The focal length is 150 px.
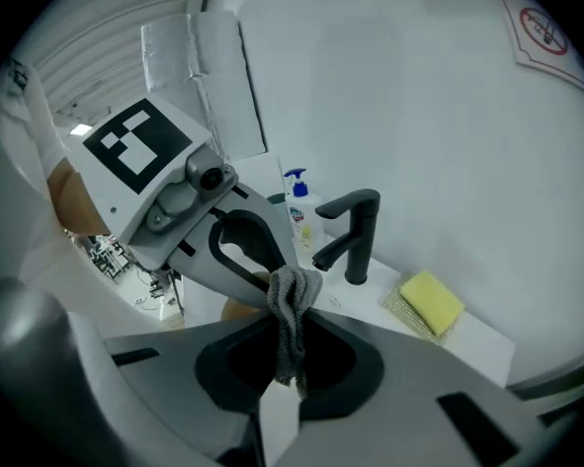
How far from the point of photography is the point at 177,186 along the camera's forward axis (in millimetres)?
86

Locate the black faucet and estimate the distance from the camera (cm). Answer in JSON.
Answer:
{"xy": [354, 236], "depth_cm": 20.9}

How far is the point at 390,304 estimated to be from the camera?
210mm

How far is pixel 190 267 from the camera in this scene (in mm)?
91

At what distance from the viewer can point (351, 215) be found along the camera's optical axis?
211 mm

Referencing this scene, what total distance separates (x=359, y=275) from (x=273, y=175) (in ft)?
1.502

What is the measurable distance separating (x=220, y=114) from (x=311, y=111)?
34.5 cm

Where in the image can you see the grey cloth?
(293, 301)

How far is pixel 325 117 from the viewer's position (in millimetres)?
277

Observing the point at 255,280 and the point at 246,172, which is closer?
the point at 255,280

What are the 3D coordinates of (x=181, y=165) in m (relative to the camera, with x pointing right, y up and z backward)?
(-0.071, 0.043, -0.078)

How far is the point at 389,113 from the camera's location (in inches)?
6.70

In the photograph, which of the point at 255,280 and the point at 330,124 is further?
the point at 330,124

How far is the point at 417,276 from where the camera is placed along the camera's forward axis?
20.1cm

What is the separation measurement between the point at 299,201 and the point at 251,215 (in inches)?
7.56

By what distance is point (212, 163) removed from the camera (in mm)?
87

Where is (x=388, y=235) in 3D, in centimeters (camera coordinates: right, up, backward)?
(20.1, -0.4, -27.5)

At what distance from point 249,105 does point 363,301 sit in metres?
0.700

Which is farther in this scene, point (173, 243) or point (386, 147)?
point (386, 147)
